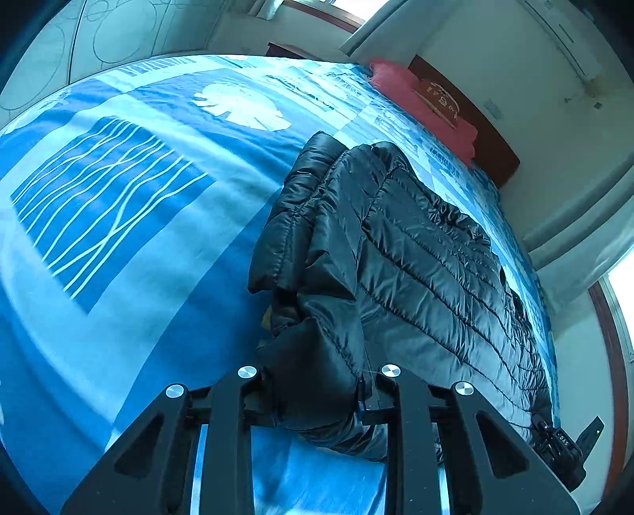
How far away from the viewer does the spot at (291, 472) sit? 10.5 centimetres
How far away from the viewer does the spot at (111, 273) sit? 10.6 centimetres
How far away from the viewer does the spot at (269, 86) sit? 36.4 centimetres
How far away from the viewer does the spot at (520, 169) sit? 130.0 centimetres
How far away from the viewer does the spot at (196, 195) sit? 16.5 centimetres
